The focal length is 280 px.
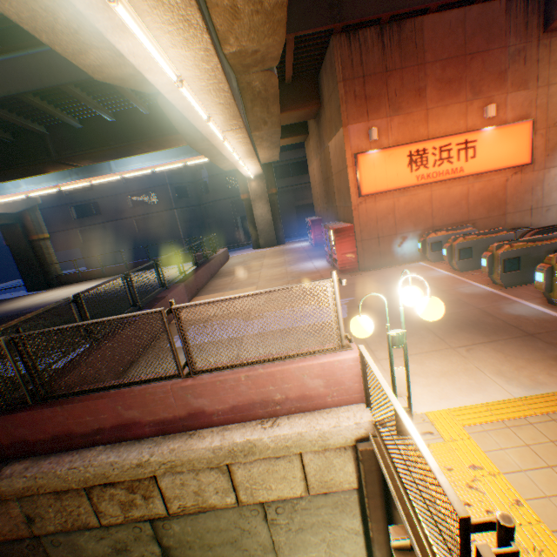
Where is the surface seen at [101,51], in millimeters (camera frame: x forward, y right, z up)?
(5422, -3448, 4414)

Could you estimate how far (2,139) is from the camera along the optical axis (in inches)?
550

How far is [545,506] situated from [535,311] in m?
4.99

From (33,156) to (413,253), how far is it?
1911cm

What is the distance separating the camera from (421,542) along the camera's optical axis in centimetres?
286

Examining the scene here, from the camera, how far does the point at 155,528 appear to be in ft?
16.0

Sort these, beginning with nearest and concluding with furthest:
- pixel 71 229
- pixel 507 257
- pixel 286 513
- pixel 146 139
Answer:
pixel 286 513 < pixel 507 257 < pixel 146 139 < pixel 71 229

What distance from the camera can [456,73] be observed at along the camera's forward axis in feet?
33.8

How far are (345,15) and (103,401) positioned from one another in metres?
13.6

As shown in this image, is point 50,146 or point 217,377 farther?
point 50,146

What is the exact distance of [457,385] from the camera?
4.54m

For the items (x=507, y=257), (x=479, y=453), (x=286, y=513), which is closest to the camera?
(x=479, y=453)

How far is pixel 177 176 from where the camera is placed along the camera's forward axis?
35.4m

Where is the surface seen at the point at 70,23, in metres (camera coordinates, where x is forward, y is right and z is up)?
(4.59, -3.43, 4.21)

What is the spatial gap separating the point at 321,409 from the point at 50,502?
4795 millimetres

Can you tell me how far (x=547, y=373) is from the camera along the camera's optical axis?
441cm

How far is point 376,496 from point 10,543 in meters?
6.45

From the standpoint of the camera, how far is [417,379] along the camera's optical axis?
484 cm

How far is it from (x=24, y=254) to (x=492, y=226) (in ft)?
114

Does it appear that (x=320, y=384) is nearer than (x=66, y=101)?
Yes

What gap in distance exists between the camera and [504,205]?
11.5 meters

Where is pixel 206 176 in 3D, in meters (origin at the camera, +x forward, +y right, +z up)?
(34.75, -8.96, 12.76)

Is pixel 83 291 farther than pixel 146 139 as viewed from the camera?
No
